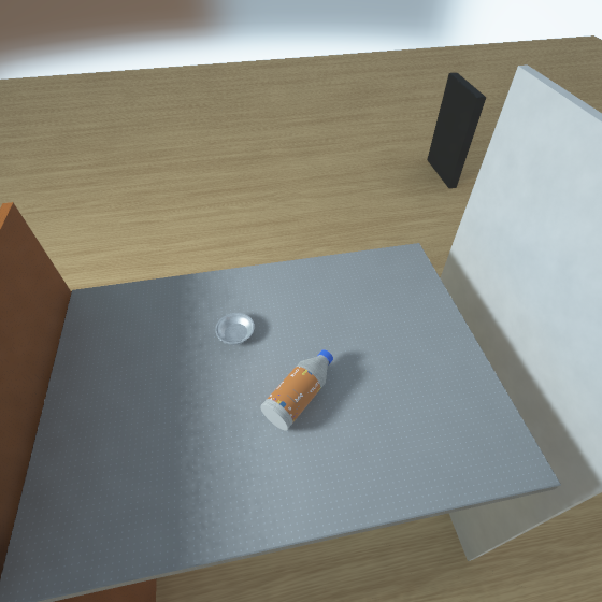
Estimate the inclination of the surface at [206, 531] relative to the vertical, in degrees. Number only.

90

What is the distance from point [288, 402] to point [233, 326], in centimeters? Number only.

25.7

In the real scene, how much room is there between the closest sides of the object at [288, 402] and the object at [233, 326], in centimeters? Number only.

13.1

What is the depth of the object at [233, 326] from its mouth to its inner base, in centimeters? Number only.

1.7

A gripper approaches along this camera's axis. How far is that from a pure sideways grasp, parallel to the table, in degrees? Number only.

49

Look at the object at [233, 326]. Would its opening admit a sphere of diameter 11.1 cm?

no

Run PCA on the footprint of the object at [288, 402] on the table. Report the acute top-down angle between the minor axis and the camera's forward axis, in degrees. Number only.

53

